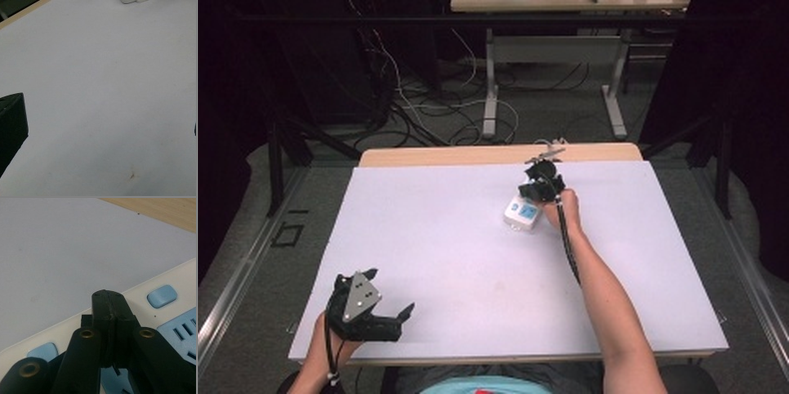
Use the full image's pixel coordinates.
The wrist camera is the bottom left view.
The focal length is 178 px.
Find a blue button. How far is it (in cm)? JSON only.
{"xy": [161, 295], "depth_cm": 11.4}
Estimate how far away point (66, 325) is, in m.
0.113
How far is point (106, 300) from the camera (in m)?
0.091
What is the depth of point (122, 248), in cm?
17.7
